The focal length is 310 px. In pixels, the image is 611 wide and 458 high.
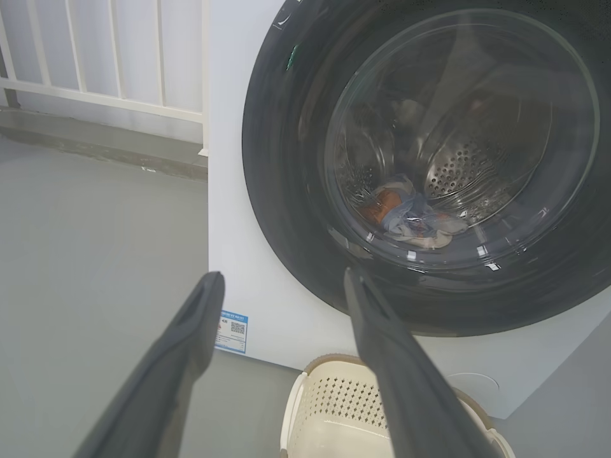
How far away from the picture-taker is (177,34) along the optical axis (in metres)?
1.084

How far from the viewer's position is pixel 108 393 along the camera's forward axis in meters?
0.497

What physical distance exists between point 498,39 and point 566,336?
414mm

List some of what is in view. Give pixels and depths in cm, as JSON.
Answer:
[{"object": "clothes", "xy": [408, 213], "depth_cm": 48.8}, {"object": "white railing", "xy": [118, 63], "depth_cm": 114.1}]

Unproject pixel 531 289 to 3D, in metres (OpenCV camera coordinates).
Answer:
(0.279, 0.076, 0.386)

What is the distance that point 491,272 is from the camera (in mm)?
405

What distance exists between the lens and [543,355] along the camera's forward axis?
0.469 meters

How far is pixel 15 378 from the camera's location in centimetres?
48.8

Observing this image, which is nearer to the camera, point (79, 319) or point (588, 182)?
point (588, 182)

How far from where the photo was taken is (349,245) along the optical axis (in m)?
0.434

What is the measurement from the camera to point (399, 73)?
349 millimetres

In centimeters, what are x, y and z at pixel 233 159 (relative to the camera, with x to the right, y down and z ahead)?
(-9.0, -8.7, 39.4)

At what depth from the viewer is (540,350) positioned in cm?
46.6

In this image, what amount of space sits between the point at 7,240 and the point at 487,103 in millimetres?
1114

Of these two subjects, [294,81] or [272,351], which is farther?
[272,351]

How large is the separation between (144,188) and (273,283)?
0.907 meters

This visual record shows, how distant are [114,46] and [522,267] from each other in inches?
54.74

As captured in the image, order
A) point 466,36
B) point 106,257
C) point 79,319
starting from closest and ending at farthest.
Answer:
point 466,36, point 79,319, point 106,257
